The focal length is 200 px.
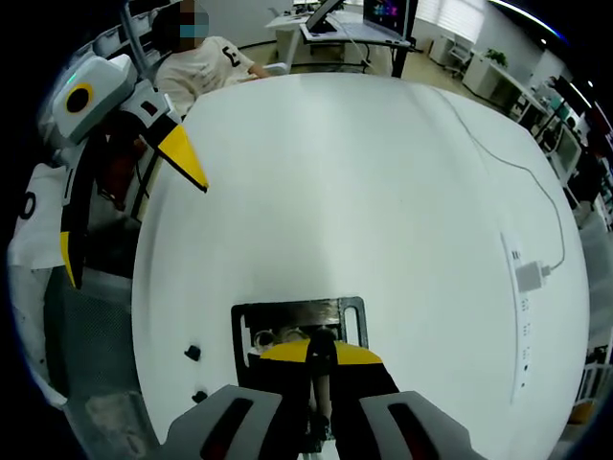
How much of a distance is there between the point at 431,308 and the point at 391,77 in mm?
539

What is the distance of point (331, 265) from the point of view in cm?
21.6

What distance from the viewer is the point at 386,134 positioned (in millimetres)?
284

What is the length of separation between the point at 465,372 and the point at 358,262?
20.9cm

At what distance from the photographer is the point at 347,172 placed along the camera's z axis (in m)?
0.256

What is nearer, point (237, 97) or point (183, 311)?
point (183, 311)

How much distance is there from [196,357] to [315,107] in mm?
419

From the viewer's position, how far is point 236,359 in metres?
0.178

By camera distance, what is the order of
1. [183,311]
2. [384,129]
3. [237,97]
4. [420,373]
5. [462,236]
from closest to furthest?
[420,373] < [183,311] < [462,236] < [384,129] < [237,97]

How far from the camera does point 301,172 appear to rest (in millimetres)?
256

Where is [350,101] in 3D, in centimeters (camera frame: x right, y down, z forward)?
(6.6, -27.4, 31.7)

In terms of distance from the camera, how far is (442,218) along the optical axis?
23.3cm

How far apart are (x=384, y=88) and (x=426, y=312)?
45.5 centimetres

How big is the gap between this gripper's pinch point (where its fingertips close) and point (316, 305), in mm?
38

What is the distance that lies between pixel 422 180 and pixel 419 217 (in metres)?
0.064

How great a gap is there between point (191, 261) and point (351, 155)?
10.08 inches

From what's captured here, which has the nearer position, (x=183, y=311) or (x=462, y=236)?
(x=183, y=311)

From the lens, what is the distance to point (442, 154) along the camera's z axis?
273mm

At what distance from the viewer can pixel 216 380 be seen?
6.76 inches

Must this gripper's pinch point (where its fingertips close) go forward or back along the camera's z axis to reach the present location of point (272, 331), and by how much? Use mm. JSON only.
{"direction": "forward", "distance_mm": 27}

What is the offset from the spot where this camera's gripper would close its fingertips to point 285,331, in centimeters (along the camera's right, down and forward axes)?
(-2.8, 0.8, 2.6)

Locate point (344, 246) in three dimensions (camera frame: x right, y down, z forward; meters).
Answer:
(0.032, 0.003, 0.222)

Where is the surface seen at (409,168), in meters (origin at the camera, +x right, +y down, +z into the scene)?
(0.137, -0.110, 0.260)

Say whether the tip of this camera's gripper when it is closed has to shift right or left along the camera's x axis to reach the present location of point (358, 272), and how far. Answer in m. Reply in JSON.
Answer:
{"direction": "right", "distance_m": 0.042}

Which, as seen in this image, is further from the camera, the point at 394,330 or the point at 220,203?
the point at 220,203

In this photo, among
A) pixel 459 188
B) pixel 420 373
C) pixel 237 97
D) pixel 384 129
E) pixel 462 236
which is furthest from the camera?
pixel 237 97

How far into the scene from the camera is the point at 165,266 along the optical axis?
21.6 centimetres
